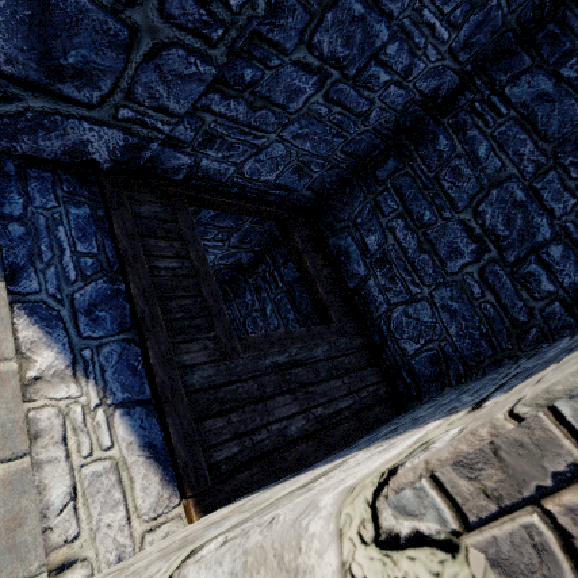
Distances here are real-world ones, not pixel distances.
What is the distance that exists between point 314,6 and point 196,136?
156 centimetres

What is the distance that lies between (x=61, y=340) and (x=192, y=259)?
54.6 inches

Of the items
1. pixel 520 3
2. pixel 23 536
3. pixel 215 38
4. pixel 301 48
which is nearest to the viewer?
pixel 23 536

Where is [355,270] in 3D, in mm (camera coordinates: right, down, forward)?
(898, -276, 5746)

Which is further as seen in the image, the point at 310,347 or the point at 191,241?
the point at 310,347

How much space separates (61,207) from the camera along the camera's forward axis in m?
3.46

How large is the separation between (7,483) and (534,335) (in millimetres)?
4366

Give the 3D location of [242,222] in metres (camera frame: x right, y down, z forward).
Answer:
(-0.61, -0.92, 5.81)

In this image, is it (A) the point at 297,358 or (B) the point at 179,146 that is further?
(A) the point at 297,358

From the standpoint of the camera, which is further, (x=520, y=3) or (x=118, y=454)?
(x=520, y=3)

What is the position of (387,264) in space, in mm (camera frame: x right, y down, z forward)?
(1265, -329, 5428)

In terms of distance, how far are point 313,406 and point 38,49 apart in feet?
11.6

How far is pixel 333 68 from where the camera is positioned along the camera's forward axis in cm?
380

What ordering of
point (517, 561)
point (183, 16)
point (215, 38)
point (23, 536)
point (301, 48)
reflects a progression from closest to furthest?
1. point (517, 561)
2. point (23, 536)
3. point (183, 16)
4. point (215, 38)
5. point (301, 48)

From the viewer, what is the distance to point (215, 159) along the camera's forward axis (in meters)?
4.39

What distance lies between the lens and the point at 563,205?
4.12 m

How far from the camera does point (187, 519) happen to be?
2.98 meters

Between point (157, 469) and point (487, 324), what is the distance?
3.50 meters

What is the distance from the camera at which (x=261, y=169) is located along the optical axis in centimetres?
486

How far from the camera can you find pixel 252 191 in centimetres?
520

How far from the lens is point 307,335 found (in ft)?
15.4

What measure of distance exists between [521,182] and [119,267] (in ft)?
13.2

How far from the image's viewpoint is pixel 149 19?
2656 mm
